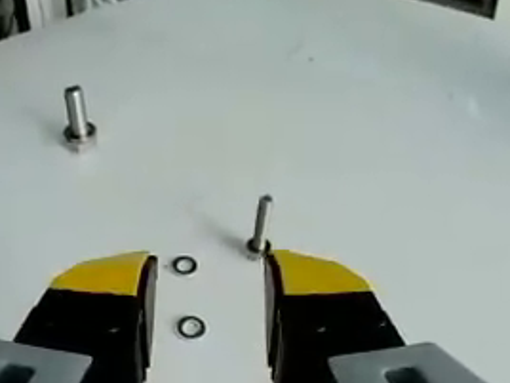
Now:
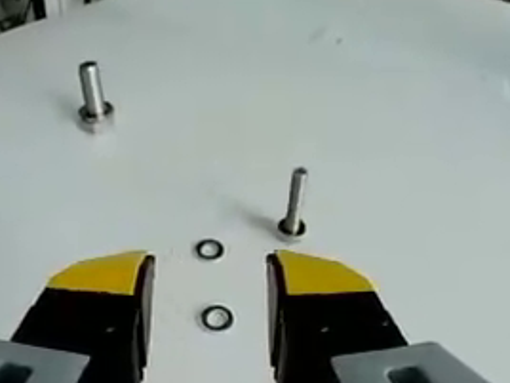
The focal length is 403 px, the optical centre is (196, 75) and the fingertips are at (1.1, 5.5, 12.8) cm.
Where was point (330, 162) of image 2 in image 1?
[299, 183]
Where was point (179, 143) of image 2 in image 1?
[159, 162]
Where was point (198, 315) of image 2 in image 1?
[175, 324]
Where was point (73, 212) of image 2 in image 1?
[60, 228]
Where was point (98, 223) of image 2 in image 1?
[84, 238]
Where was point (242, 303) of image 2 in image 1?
[211, 316]
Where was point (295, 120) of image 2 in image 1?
[273, 137]
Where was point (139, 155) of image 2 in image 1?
[122, 171]
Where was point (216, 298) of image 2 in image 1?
[191, 309]
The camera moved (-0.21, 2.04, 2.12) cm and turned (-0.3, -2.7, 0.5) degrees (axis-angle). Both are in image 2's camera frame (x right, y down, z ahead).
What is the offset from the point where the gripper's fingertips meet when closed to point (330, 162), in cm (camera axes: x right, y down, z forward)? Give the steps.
Same point in image 1: (299, 183)
Lens distortion: small
Corrected for the turn = (299, 183) rotated by (0.3, 2.7, -0.5) degrees = (320, 181)
Shift in y = 181 - 162 = 19 px
Pixels from centre = 181 - 75 = 106 px
Depth = (focal length * move down - pixels from centre * move ahead) / shift = (403 * 2.04 - 106 * 2.12) / 19 = (822.12 - 224.72) / 19 = 597.4 / 19 = 31.4 cm
Right of the camera ~ 11.0 cm
Down from the camera ~ 7.2 cm
From the fingertips = (right, down, depth) - fingertips = (11.0, 7.2, 31.4) - (1.1, 5.5, 12.8) = (9.9, 1.7, 18.6) cm
Between the fingers? no
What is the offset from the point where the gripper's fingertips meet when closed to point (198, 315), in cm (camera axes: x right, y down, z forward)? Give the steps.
Same point in image 1: (175, 324)
Lens distortion: too large to triangulate
Estimated depth ~ 19.7 cm
Right of the camera ~ 0.1 cm
Down from the camera ~ 13.4 cm
From the fingertips = (right, down, depth) - fingertips = (0.1, 13.4, 19.7) - (1.1, 5.5, 12.8) = (-1.0, 7.9, 6.9) cm
Between the fingers? no
